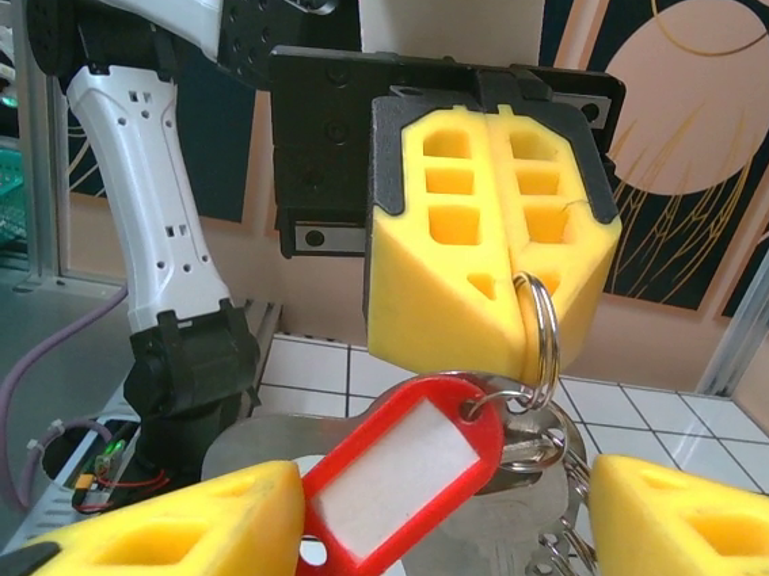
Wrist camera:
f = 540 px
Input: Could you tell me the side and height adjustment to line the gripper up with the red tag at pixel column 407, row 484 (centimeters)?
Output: 0.6 centimeters to the left, 0.3 centimeters up.
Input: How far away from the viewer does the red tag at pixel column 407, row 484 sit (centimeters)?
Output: 8.9 centimeters.
